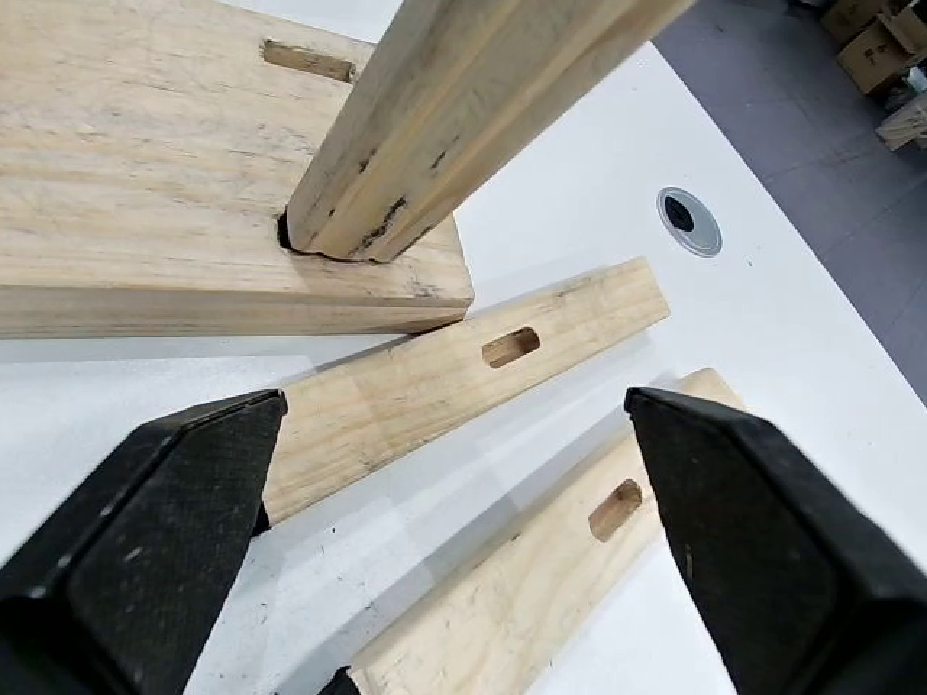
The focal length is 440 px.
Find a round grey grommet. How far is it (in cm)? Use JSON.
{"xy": [687, 217], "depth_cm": 30.7}
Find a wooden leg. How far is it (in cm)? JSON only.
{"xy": [465, 78], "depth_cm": 8.7}
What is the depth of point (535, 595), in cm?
14.0
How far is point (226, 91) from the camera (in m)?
0.159
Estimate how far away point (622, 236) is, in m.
0.269
